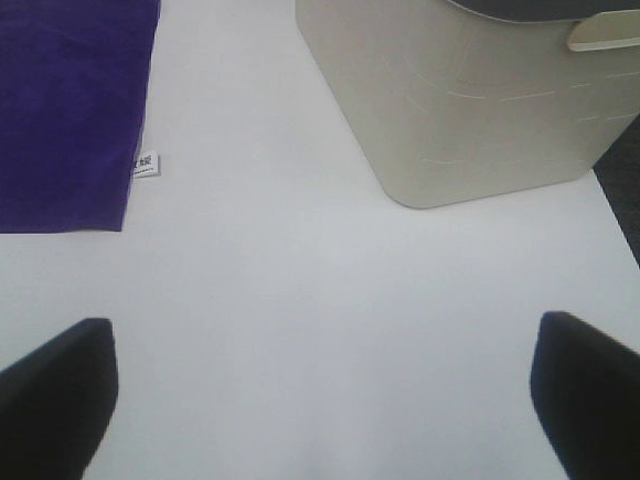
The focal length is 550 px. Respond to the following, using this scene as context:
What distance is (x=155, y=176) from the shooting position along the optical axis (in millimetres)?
449

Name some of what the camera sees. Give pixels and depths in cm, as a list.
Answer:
- tag (146, 164): 45.4 cm

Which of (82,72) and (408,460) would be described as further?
(82,72)

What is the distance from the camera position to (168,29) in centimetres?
57.9

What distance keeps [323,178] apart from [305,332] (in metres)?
0.150

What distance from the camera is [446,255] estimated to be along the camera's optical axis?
1.438 feet

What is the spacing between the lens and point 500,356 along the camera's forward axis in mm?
389

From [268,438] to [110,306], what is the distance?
0.447ft

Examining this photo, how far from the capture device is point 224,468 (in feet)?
1.047

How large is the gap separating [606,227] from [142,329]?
1.275 feet

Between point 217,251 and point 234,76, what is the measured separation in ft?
0.714

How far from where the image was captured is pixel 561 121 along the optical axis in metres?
0.405

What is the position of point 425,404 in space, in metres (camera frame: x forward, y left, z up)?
(0.360, -0.067, -0.105)

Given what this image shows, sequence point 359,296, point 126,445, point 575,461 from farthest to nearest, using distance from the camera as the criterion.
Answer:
point 359,296 → point 126,445 → point 575,461

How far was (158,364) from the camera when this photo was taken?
351 millimetres

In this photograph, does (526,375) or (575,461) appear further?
(526,375)

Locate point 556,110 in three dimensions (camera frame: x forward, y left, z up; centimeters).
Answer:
(38.9, -16.8, 9.2)

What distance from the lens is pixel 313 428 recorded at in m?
0.340
